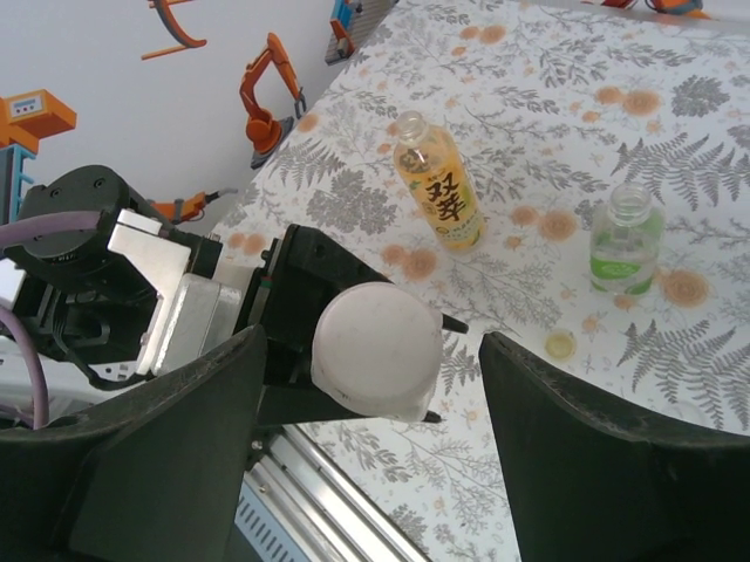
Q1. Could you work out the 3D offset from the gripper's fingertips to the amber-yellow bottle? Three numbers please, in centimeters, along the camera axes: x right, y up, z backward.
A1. (4.7, 13.5, -28.1)

